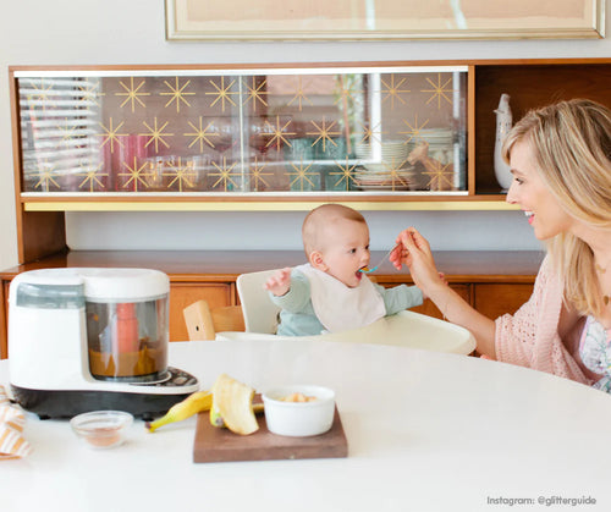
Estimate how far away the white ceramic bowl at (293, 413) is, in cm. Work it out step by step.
Endpoints: (263, 411), (335, 411)
Real size ≈ 9.7 cm
Apparent size = 335 − 263 = 72 px
Focal length ≈ 780 px
Distance = focal length × real size / apparent size = 780 × 9.7 / 72 = 105.1 cm
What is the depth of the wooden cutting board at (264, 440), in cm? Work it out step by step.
Endpoints: (193, 438), (345, 433)
Real size ≈ 19.8 cm
Apparent size = √((345 − 193)² + (438 − 433)²) = 152 px
Distance = focal length × real size / apparent size = 780 × 19.8 / 152 = 101.6 cm
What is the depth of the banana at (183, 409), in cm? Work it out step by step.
Endpoints: (146, 424), (212, 398)
Real size ≈ 10.5 cm
Apparent size = √((212 − 146)² + (424 − 398)²) = 71 px
Distance = focal length × real size / apparent size = 780 × 10.5 / 71 = 115.4 cm
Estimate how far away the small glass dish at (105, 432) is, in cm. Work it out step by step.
Endpoints: (70, 425), (133, 425)
Real size ≈ 8.9 cm
Apparent size = 133 − 70 = 63 px
Distance = focal length × real size / apparent size = 780 × 8.9 / 63 = 110.2 cm
